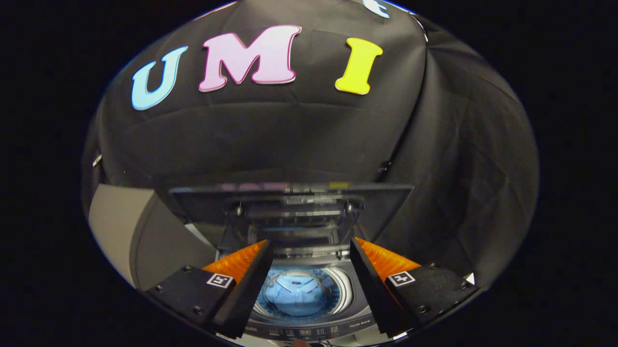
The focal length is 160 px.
Question: I want the depth gap: how far behind point 194,136 is point 397,113? [m] A rough figure will do.
Answer: 0.11 m

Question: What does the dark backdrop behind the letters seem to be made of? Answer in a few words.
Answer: Black fabric

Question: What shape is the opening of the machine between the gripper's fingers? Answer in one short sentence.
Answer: The opening is round.

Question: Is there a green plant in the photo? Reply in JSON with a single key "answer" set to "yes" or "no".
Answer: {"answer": "no"}

Question: I want to know how far point 411,122 is from the camera. [m] A rough figure will do.
Answer: 0.62 m

Question: Is the black cloth wall at 270,140 out past 1 m from the camera? Reply YES or NO.
Answer: NO

Question: How far into the scene is point 203,97, counting from the camera? [m] A rough figure will do.
Answer: 0.40 m

